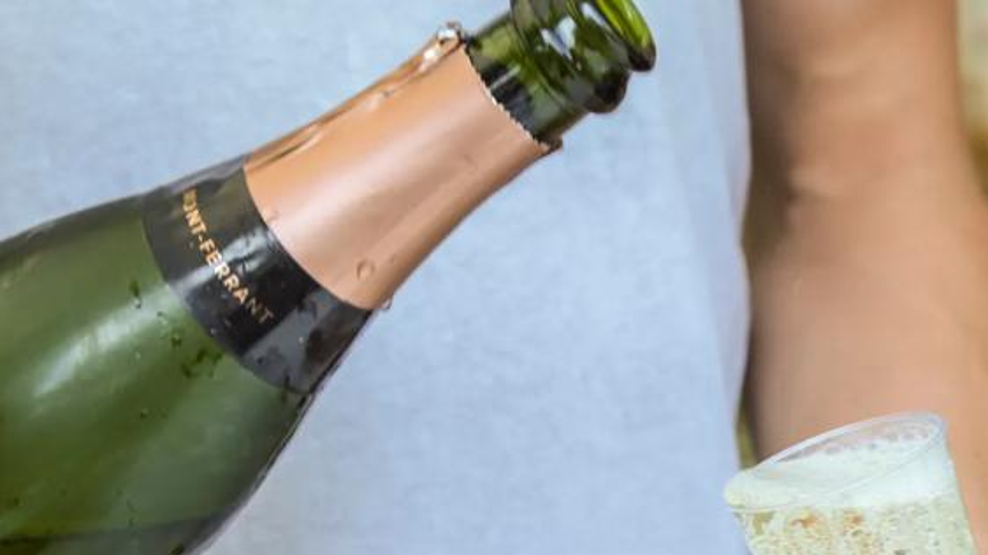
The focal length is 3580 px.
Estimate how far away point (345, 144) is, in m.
0.874
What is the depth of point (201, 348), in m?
0.935
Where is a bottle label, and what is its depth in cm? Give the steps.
Position in the image: (247, 281)
Opposite edges: (164, 188), (329, 374)
Size in the image = √((329 − 164)² + (374 − 188)²) = 249 px
Actual size ≈ 6.3 cm
Distance from the camera = focal length × actual size ÷ size in the image = 3580 × 6.3 ÷ 249 = 90.6 cm
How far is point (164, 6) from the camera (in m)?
0.990
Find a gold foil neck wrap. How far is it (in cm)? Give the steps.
Position in the image: (387, 174)
Opposite edges: (285, 248), (493, 100)
Size in the image = √((493 − 285)² + (248 − 100)²) = 255 px
Actual size ≈ 6.3 cm
Distance from the camera = focal length × actual size ÷ size in the image = 3580 × 6.3 ÷ 255 = 88.4 cm
